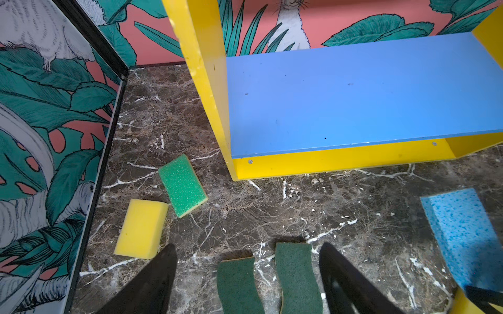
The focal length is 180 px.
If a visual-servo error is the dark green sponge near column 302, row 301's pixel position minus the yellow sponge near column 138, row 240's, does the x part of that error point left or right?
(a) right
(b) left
a
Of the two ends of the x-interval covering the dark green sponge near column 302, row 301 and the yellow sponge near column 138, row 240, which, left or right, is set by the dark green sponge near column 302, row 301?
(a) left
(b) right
b
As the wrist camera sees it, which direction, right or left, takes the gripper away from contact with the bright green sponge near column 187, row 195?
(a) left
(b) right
b
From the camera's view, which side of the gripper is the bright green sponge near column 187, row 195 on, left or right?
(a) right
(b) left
b
